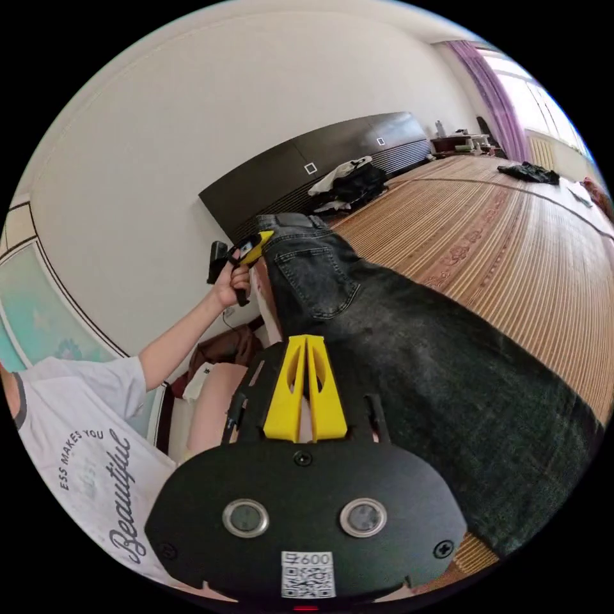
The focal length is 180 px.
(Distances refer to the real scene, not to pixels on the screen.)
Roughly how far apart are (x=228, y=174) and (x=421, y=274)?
1.699 meters

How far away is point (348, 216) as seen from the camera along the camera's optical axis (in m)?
1.085

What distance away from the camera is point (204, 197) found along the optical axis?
1.231 meters

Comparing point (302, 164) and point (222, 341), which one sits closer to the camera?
point (302, 164)

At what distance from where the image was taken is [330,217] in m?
1.261

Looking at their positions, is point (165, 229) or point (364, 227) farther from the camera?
point (165, 229)

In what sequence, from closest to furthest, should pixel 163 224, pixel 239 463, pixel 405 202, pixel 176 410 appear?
pixel 239 463 < pixel 405 202 < pixel 163 224 < pixel 176 410

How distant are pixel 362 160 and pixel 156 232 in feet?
6.139

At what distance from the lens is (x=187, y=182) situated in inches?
44.88

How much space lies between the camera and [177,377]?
1931 millimetres

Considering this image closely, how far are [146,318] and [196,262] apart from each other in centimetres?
89.6

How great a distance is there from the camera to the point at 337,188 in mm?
1037

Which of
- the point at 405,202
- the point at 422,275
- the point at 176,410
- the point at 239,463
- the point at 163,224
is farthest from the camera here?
the point at 176,410

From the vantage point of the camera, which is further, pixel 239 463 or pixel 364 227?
pixel 364 227

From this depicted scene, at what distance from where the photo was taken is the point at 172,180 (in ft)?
3.505

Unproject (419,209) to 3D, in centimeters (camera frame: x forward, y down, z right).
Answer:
(73.7, -55.0, 57.8)

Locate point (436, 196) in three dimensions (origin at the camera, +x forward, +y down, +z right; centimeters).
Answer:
(74.4, -68.0, 73.3)

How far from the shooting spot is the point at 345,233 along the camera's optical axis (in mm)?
925

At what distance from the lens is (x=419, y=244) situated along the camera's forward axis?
1.895ft

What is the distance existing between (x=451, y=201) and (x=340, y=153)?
1288 millimetres

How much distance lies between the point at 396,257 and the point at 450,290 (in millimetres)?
259

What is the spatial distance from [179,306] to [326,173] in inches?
78.17

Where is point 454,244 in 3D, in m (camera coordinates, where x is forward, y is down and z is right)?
(0.482, -0.249, 0.513)
